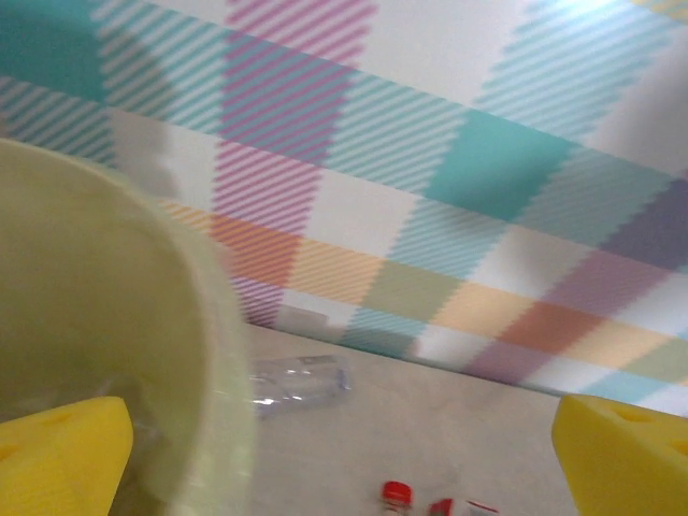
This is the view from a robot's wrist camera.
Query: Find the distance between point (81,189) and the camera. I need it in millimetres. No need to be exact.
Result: 228 millimeters.
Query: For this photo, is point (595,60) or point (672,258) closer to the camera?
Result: Point (595,60).
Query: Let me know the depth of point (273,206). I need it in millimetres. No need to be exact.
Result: 389 millimeters.
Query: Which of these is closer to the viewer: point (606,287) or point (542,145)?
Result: Point (542,145).
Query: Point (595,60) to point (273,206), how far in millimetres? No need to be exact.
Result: 266 millimeters.
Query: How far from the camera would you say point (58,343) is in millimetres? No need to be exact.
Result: 337 millimeters.
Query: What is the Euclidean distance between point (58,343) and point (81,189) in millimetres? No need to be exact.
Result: 174 millimeters.
